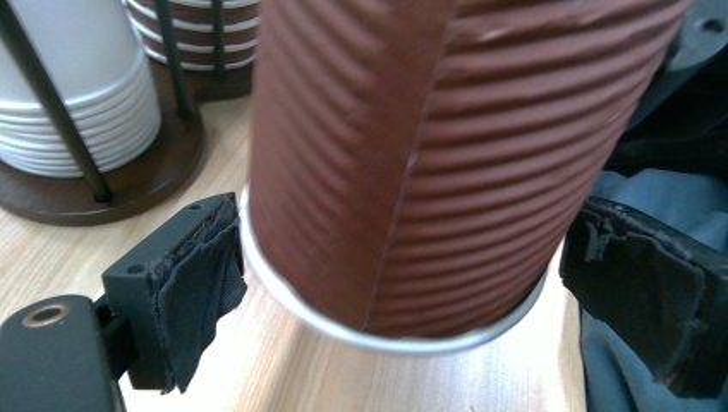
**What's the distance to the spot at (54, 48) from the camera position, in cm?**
13.1 cm.

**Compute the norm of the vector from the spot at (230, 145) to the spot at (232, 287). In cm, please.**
15.1 cm.

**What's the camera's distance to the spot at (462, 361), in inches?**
7.5 in.

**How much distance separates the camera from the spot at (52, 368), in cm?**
5.1 cm.

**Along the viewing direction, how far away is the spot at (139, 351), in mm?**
67 mm.

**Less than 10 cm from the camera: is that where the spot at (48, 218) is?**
No.

